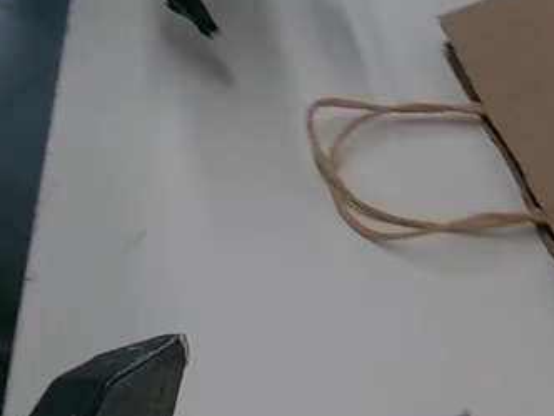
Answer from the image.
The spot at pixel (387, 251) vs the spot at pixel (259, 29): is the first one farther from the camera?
No.
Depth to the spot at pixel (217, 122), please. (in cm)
Its depth is about 31.4 cm.
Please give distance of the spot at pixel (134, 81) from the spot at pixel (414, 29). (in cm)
It comes to 14.4 cm.
